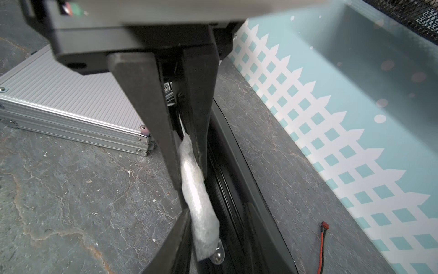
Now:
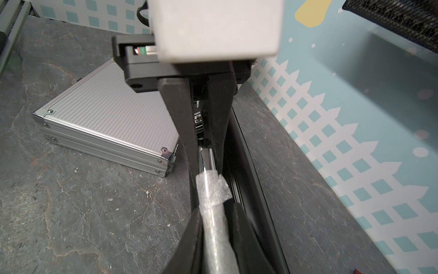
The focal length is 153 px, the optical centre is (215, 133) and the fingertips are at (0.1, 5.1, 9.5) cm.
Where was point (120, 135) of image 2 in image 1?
[92, 114]
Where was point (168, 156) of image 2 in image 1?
[148, 134]
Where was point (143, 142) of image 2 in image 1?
[119, 119]
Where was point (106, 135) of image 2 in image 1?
[75, 114]
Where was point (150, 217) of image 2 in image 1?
[134, 195]
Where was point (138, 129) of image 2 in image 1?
[112, 106]
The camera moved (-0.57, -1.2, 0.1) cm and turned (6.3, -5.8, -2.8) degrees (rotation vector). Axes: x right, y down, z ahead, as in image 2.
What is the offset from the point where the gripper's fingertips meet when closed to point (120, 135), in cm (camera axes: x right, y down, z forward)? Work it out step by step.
In image 1: (92, 114)
Lens distortion: small
Corrected for the turn = (92, 114) rotated by (-6.3, 5.8, 2.8) degrees = (117, 127)
Parallax in y = 127 − 135 = -8 px, too small to triangulate
Depth ≈ 25.2 cm
Right of the camera = (x − centre x) × depth / focal length = (120 − 215) × 25.2 / 153 = -15.6 cm
Down from the camera = (y − centre y) × depth / focal length = (135 − 133) × 25.2 / 153 = 0.3 cm
From the fingertips = (right, down, depth) − fingertips = (-15.6, 0.3, 25.2) − (0.1, 5.1, 9.5) = (-15.7, -4.8, 15.7) cm
Would closing now pinch that exact spot? no
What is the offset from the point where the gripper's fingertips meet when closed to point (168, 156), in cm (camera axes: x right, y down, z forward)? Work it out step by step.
In image 1: (148, 134)
Lens distortion: small
Corrected for the turn = (148, 134) rotated by (-6.3, 5.8, 2.8) degrees = (165, 148)
Parallax in y = 148 − 156 = -8 px, too small to triangulate
Depth ≈ 25.9 cm
Right of the camera ≈ -8.0 cm
Down from the camera ≈ 3.7 cm
From the fingertips = (right, down, depth) − fingertips = (-8.0, 3.7, 25.9) − (0.1, 5.1, 9.5) = (-8.1, -1.4, 16.4) cm
Would closing now pinch that exact spot? no
